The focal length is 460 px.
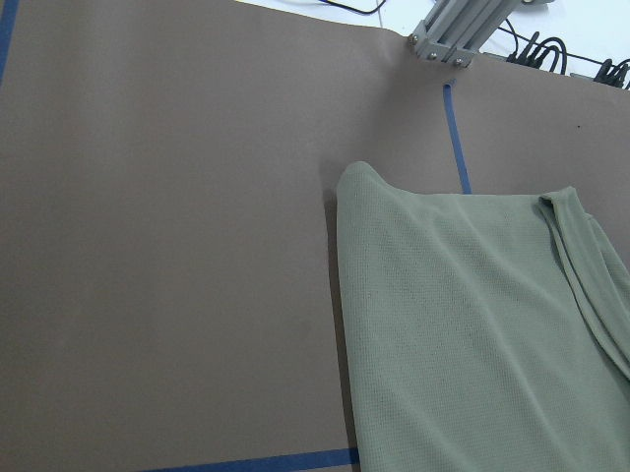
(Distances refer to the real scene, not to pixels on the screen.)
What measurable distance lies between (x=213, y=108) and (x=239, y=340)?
0.634 feet

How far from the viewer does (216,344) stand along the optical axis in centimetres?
31.0

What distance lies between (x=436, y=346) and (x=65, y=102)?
339 mm

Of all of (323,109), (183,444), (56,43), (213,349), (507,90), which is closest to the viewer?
(183,444)

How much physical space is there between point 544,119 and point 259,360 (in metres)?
0.430

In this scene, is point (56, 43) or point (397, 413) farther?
point (56, 43)

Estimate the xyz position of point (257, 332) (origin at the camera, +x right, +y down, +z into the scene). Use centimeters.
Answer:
(-4.1, 6.6, 32.2)

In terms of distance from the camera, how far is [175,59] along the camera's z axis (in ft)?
1.271

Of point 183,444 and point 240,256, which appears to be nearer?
point 183,444

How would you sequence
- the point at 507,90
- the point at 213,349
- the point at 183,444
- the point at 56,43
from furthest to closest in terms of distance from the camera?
the point at 507,90
the point at 56,43
the point at 213,349
the point at 183,444

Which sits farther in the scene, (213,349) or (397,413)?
(397,413)

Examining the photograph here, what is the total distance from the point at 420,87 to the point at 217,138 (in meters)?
0.229

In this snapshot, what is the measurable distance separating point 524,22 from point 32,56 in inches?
29.10

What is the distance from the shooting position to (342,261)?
1.196 feet

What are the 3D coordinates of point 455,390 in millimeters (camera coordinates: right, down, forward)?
(108, 118, 354)

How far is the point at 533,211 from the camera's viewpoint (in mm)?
459

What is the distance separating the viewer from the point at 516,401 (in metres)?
0.366

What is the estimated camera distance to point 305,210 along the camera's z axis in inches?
14.75

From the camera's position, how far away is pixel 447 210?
1.384 feet

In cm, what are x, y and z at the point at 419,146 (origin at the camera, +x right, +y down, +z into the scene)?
(10.1, -9.0, 44.5)

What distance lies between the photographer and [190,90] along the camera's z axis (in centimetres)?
38.0

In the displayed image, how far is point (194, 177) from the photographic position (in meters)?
0.352

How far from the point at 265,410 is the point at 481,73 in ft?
1.417
